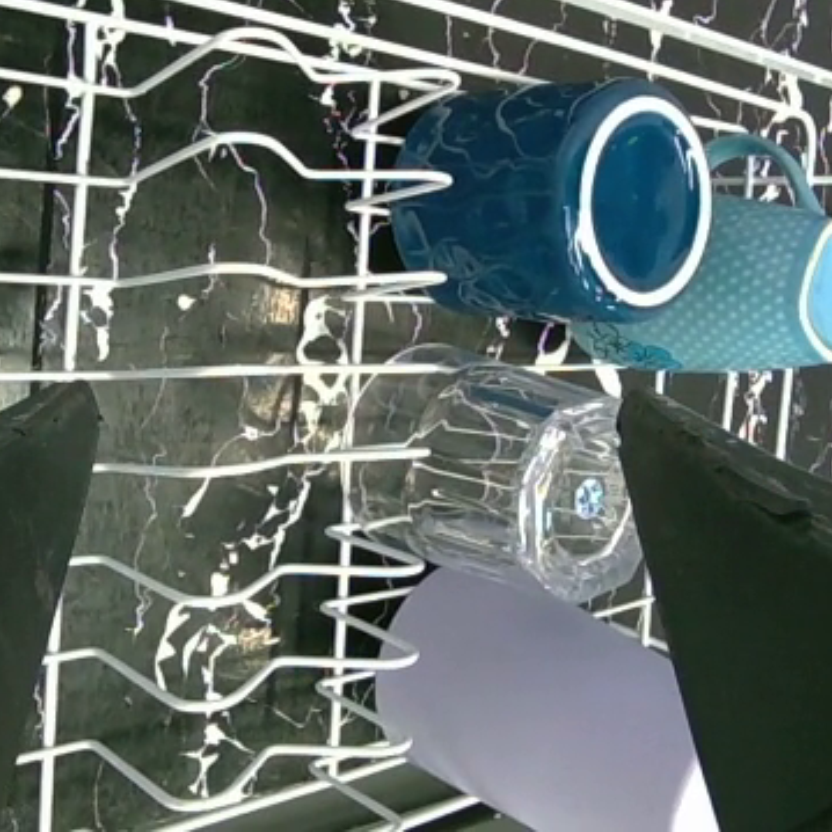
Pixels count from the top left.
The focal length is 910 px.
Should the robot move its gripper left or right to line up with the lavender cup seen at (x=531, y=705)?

Right

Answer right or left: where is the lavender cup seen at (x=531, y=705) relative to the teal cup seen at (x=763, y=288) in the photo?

Left

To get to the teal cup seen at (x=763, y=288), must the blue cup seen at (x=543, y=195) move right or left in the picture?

Right

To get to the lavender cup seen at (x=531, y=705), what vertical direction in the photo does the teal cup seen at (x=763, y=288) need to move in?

Down

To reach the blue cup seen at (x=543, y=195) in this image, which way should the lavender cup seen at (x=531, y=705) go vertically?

Up

